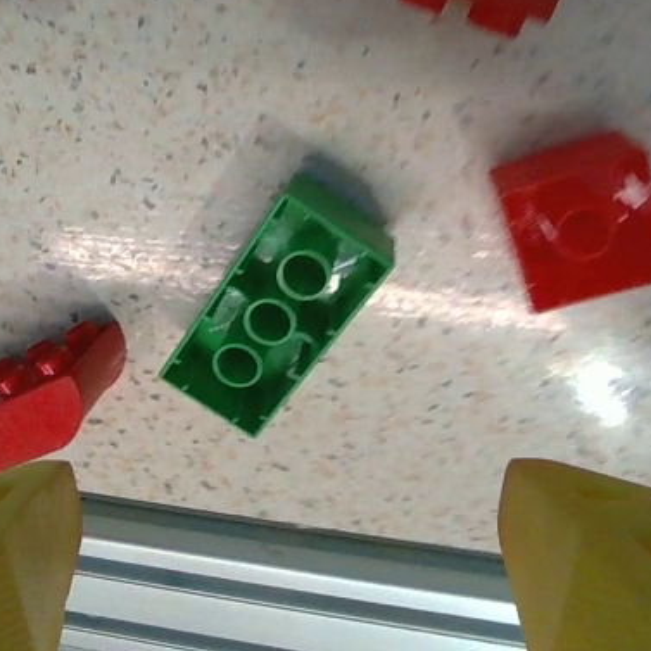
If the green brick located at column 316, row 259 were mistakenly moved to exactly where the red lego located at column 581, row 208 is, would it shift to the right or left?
Right.

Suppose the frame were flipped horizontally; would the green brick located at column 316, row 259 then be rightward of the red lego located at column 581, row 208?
Yes.

